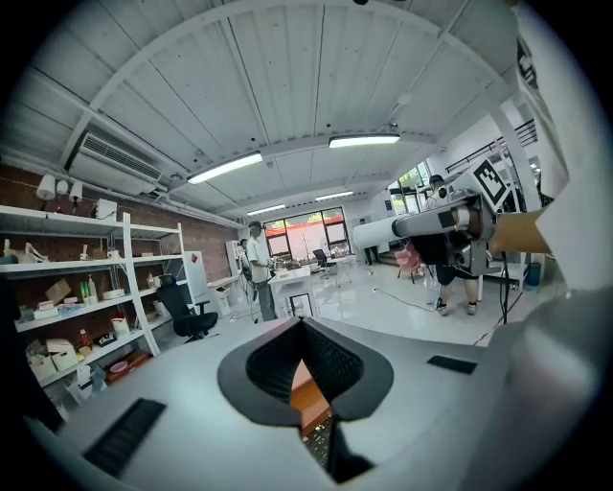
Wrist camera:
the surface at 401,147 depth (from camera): 2.42 metres
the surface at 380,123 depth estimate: 1.76 metres
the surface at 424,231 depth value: 0.13 metres
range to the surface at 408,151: 2.62 metres
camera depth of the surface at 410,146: 2.37 metres
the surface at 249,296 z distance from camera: 2.09 metres
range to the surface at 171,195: 2.40 metres
